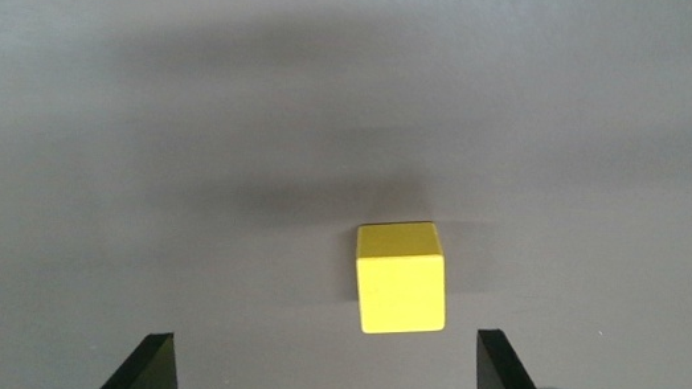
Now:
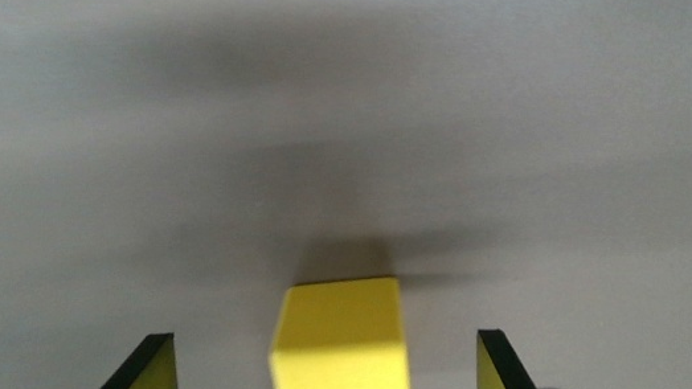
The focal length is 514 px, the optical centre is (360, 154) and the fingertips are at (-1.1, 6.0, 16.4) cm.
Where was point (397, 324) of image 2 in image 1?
[438, 247]
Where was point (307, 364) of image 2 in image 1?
[378, 267]
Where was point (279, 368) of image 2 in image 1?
[360, 269]
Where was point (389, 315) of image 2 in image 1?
[433, 242]
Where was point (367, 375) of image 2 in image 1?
[417, 276]
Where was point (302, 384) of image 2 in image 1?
[373, 281]
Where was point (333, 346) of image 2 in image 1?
[396, 257]
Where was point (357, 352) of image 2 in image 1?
[412, 261]
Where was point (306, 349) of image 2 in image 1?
[378, 258]
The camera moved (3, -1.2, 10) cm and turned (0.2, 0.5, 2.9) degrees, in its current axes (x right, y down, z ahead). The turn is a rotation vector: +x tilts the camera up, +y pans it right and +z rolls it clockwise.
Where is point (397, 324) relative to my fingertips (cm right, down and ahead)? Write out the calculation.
Match in image 1: (438, 247)
Lens distortion: small
With the camera's turn undone = (438, 247) rotated by (-0.2, -0.5, -2.9) degrees = (438, 245)
Disparity in y = 245 - 324 = -79 px
Pixels from centre = 245 - 154 = 91 px
Depth = (focal length * move down - pixels from centre * move ahead) / disparity = (514 * (-1.2) - 91 * 10) / (-79) = (-616.8 - 910) / (-79) = -1526.8 / (-79) = 19.3 cm
Right of the camera = (x - centre x) * depth / focal length = (397 - 360) * 19.3 / 514 = 1.4 cm
Down from the camera = (y - centre y) * depth / focal length = (324 - 154) * 19.3 / 514 = 6.4 cm
Offset = (right, down, depth) - fingertips = (1.4, 6.4, 19.3) - (-1.1, 6.0, 16.4) = (2.5, 0.4, 2.9) cm
Would the fingertips close on that exact spot? no
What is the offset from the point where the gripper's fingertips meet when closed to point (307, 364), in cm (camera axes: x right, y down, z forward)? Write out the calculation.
Match in image 1: (378, 267)
Lens distortion: small
With the camera's turn undone = (378, 267) rotated by (-0.2, -0.5, -2.9) degrees = (379, 268)
Disparity in y = 268 - 364 = -96 px
Pixels from centre = 268 - 154 = 114 px
Depth = (focal length * move down - pixels from centre * move ahead) / disparity = (514 * (-1.2) - 114 * 10) / (-96) = (-616.8 - 1140) / (-96) = -1756.8 / (-96) = 18.3 cm
Right of the camera = (x - centre x) * depth / focal length = (307 - 360) * 18.3 / 514 = -1.9 cm
Down from the camera = (y - centre y) * depth / focal length = (364 - 154) * 18.3 / 514 = 7.5 cm
Offset = (right, down, depth) - fingertips = (-1.9, 7.5, 18.3) - (-1.1, 6.0, 16.4) = (-0.8, 1.5, 1.9) cm
Would the fingertips close on that exact spot? no
